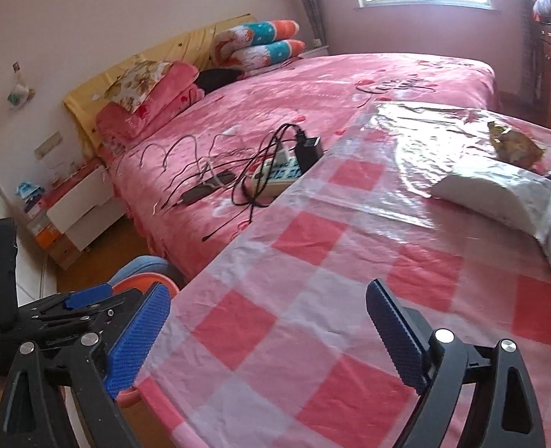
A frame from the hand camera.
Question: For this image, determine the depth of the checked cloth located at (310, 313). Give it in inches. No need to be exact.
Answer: It's about 7 in away.

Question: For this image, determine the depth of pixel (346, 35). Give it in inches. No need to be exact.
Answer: It's about 88 in away.

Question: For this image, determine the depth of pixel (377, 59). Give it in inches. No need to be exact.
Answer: It's about 49 in away.

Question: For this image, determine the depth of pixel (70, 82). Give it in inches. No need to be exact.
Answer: It's about 49 in away.

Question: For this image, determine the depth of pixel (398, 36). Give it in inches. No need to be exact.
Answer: It's about 73 in away.

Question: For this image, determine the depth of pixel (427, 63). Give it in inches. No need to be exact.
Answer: It's about 39 in away.

